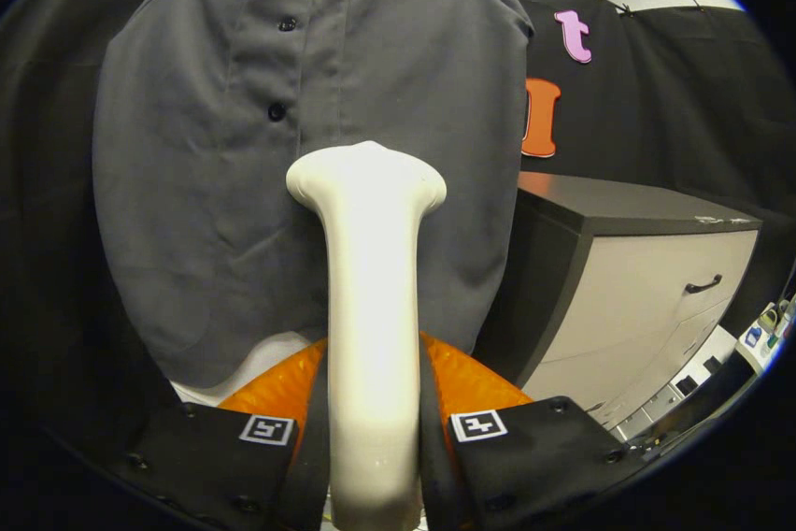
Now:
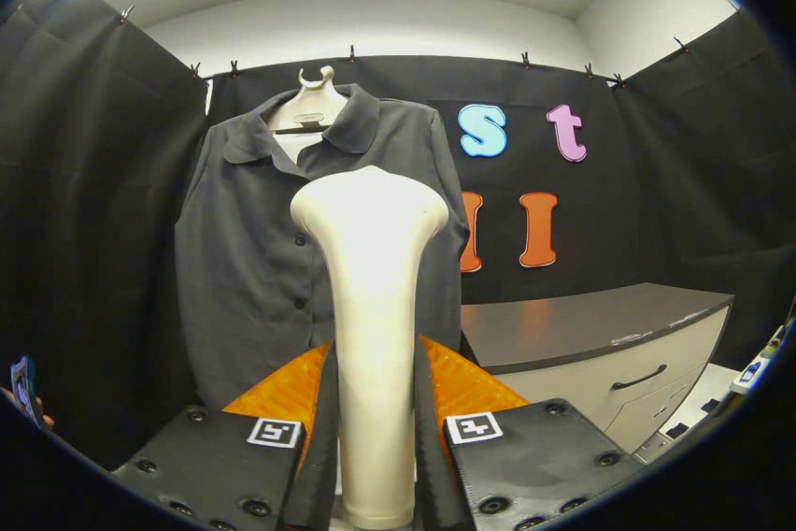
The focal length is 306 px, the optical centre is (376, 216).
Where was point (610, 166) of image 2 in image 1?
[614, 81]
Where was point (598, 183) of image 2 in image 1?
[601, 92]
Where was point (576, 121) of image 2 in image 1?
[584, 28]
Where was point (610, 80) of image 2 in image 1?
[619, 8]
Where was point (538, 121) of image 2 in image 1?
[545, 18]
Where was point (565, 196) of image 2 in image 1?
[568, 92]
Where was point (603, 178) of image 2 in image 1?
[606, 89]
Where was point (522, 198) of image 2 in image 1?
[526, 81]
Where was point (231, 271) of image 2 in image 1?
[175, 83]
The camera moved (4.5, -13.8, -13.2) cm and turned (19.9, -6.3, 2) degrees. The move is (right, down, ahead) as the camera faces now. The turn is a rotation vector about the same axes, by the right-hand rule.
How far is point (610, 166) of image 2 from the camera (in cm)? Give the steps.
In image 1: (614, 81)
Lens distortion: too large to triangulate
Estimated depth ≈ 111.7 cm
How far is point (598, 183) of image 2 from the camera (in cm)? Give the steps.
In image 1: (601, 92)
Lens distortion: too large to triangulate
Estimated depth ≈ 110.9 cm
